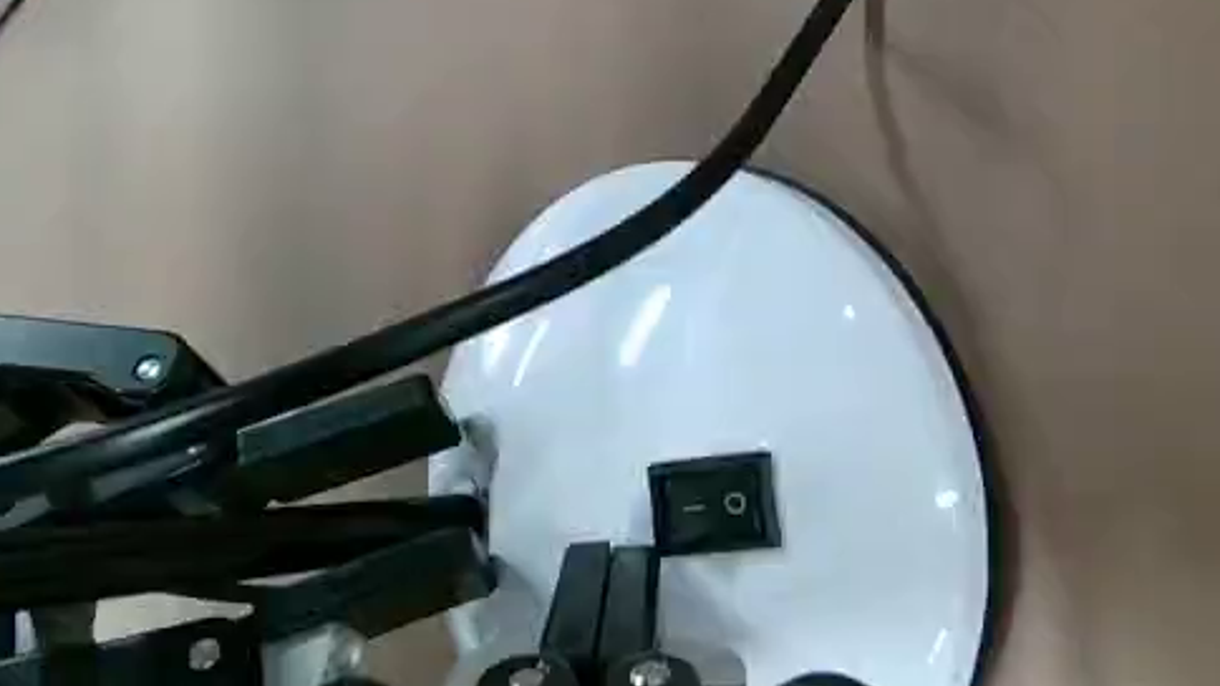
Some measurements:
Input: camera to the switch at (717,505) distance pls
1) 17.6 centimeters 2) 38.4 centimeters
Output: 1
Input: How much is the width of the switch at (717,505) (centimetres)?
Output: 1.7 centimeters.
